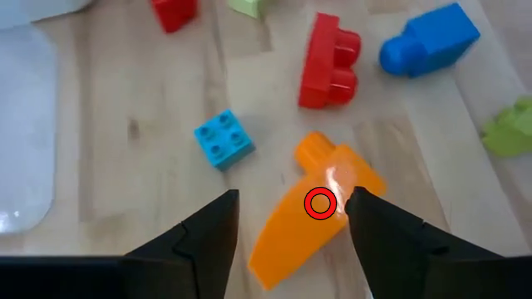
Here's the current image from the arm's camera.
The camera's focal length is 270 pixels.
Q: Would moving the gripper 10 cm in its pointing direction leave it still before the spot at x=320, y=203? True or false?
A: False.
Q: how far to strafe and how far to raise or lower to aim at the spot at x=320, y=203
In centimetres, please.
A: 2.1 right and 2.8 down
